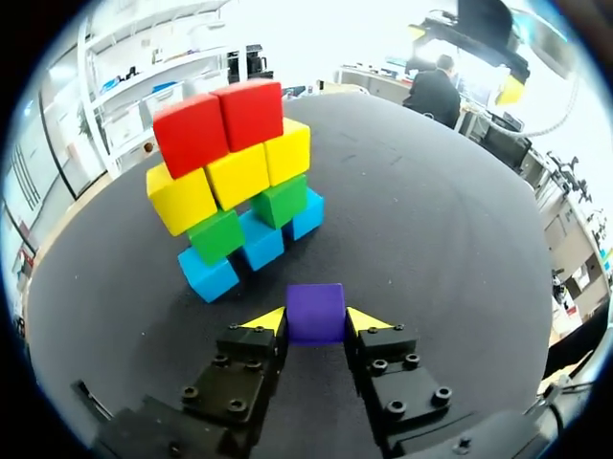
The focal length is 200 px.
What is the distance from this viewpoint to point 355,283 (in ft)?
0.478

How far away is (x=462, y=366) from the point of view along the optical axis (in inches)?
3.90

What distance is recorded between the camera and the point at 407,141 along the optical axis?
0.322 meters

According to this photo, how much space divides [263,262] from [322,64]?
286.0cm

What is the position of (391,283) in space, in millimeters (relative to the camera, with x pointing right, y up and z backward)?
(59, -39, -146)

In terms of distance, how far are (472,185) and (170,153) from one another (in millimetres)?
373

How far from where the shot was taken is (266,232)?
133 mm

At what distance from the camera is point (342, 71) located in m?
2.174

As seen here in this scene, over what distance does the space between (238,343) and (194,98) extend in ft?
0.350

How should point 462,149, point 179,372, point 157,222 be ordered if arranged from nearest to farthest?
point 179,372 → point 157,222 → point 462,149

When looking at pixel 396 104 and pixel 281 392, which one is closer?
pixel 281 392

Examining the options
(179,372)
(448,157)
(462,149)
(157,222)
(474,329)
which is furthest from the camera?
(462,149)

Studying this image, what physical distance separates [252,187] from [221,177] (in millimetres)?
20

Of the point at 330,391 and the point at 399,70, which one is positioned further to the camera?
the point at 399,70

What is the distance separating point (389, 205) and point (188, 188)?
18.5 cm

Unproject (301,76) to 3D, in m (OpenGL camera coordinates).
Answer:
(-0.176, 1.915, -1.892)

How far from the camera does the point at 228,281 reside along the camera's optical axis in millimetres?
128

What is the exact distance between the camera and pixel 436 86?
1.111 m

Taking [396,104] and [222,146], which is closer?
[222,146]

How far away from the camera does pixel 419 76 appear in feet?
3.876

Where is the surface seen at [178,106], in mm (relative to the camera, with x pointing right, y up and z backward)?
(-59, 54, -58)

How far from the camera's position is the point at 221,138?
0.075 meters

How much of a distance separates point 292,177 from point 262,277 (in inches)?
2.99
